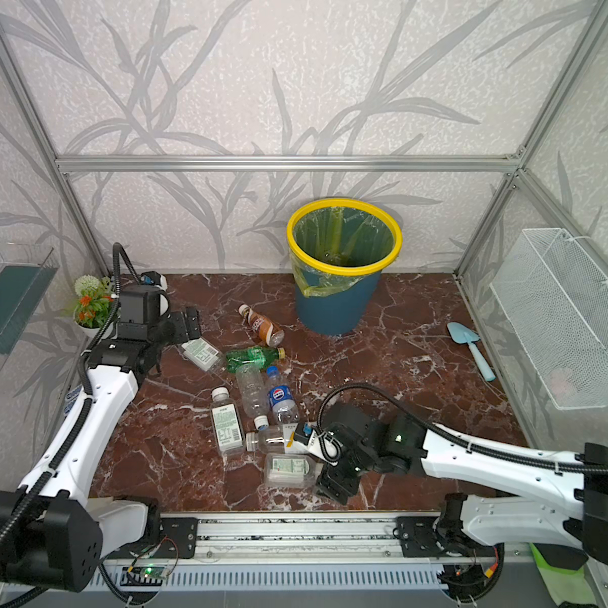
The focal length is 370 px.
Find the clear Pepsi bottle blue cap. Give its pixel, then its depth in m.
(280, 395), 0.895 m
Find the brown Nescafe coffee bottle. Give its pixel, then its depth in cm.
(262, 331), 102.8 cm
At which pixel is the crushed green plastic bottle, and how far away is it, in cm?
(252, 354), 99.6 cm
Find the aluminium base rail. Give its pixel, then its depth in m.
(415, 531), 0.754 m
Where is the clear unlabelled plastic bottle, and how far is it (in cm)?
(252, 379), 92.8 cm
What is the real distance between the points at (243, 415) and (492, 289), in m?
0.689
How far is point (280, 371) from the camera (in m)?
1.004
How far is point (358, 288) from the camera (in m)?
0.854
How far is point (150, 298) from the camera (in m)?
0.612
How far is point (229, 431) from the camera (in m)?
0.856
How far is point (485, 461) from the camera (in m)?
0.486
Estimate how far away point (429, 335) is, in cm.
108.1
